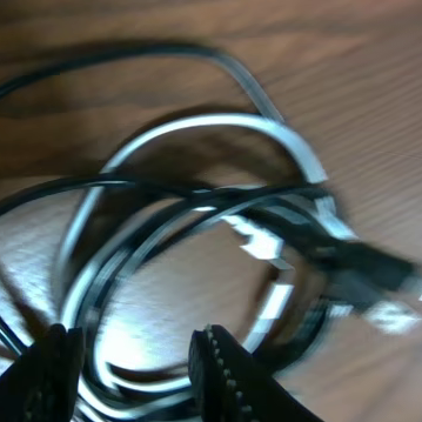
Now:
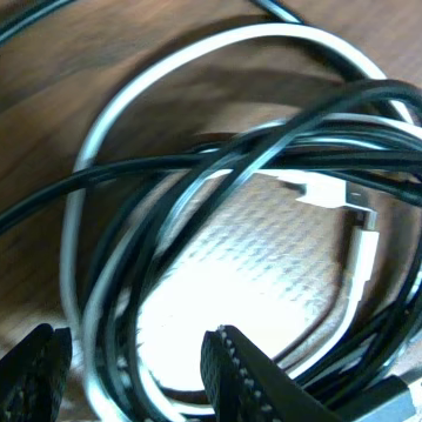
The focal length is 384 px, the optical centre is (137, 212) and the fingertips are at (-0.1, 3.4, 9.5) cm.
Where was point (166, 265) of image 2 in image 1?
[140, 265]
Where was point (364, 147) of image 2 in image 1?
[293, 223]
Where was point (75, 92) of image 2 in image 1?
[121, 116]
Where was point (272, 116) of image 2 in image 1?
[245, 182]
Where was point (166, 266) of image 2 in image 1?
[140, 265]
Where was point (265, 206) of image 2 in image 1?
[217, 244]
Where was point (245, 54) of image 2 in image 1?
[240, 134]
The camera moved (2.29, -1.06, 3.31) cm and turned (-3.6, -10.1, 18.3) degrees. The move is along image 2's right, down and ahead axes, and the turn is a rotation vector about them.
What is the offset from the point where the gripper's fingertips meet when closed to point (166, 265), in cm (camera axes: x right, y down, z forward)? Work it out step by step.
Same point in image 1: (140, 265)
Lens distortion: small
Corrected for the turn = (140, 265) rotated by (3.6, 10.1, -18.3) degrees = (220, 227)
Parallax in x = 220 - 166 = 54 px
Pixels from centre = 220 - 137 = 83 px
Depth = (focal length * move right - pixels from centre * move ahead) / parallax = (384 * 2.29 - 83 * 3.31) / 54 = (879.36 - 274.73) / 54 = 604.63 / 54 = 11.2 cm
Right of the camera = (x - centre x) * depth / focal length = (166 - 137) * 11.2 / 384 = 0.8 cm
Down from the camera = (y - centre y) * depth / focal length = (265 - 212) * 11.2 / 384 = 1.5 cm
From the fingertips = (right, down, depth) - fingertips = (0.8, 1.5, 11.2) - (-0.1, 3.4, 9.5) = (0.9, -1.9, 1.7) cm
Is that point where the fingertips would close? no
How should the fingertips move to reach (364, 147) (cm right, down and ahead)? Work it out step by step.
Same point in image 1: (293, 223)
Lens distortion: small, but there's too little parallax to triangulate reliably
Depth: about 10.5 cm
Right of the camera = (x - centre x) * depth / focal length = (364 - 137) * 10.5 / 384 = 6.2 cm
Down from the camera = (y - centre y) * depth / focal length = (147 - 212) * 10.5 / 384 = -1.8 cm
From the fingertips = (right, down, depth) - fingertips = (6.2, -1.8, 10.5) - (-0.1, 3.4, 9.5) = (6.3, -5.2, 1.0) cm
Is that point where the fingertips would close? no
